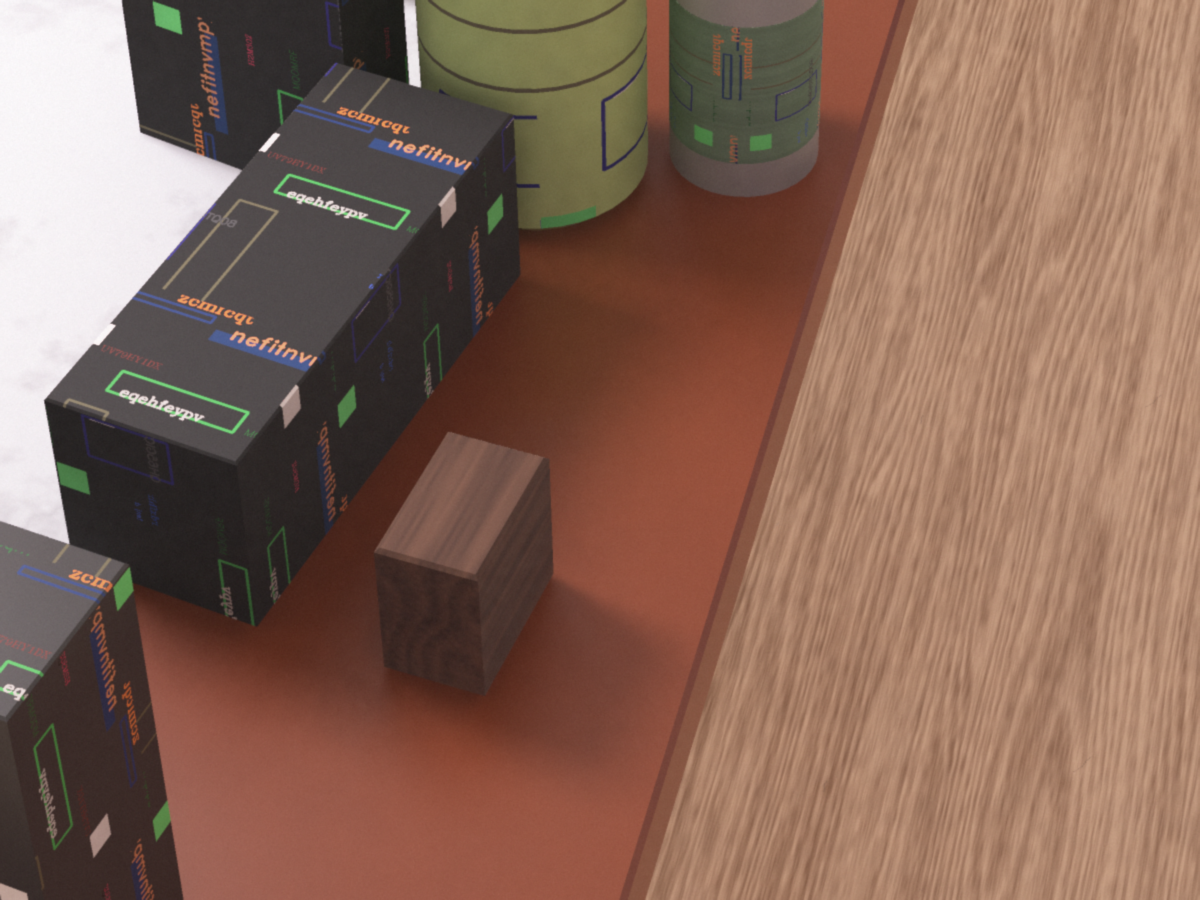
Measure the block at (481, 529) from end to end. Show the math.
Actual size ≈ 7.7 cm
Endpoints: (403, 671), (525, 452)
Size in the image = sqrt((525 - 403)^2 + (671 - 452)^2) = 251 px
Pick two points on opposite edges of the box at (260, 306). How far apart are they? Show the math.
Actual size ≈ 9.8 cm
Endpoints: (178, 245), (411, 419)
Size in the image = sqrt((411 - 178)^2 + (419 - 245)^2) = 291 px
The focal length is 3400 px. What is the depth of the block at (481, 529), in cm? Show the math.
Distance = focal length * actual size / size in the image = 3400 * 7.7 / 251 = 104.3 cm
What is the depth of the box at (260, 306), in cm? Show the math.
Distance = focal length * actual size / size in the image = 3400 * 9.8 / 291 = 114.5 cm
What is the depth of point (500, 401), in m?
1.128
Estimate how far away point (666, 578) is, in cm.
106.8
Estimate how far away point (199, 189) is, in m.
1.208
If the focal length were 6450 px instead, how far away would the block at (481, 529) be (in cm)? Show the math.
Distance = focal length * actual size / size in the image = 6450 * 7.7 / 251 = 197.9 cm
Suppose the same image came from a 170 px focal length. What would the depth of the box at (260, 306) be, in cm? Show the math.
Distance = focal length * actual size / size in the image = 170 * 9.8 / 291 = 5.7 cm
